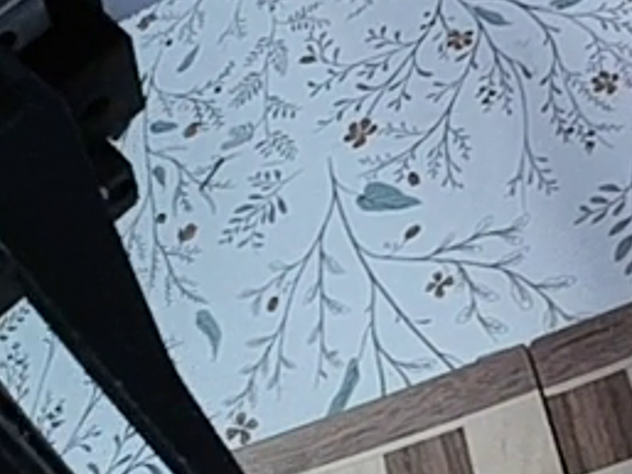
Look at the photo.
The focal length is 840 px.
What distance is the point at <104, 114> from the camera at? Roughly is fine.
16 centimetres.

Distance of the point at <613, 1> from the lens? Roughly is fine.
40 centimetres.

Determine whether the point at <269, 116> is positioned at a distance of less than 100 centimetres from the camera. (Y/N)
Y.

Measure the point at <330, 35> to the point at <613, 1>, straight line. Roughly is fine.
17 centimetres.

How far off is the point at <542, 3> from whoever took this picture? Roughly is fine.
43 centimetres.

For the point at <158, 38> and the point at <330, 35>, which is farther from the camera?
The point at <158, 38>.

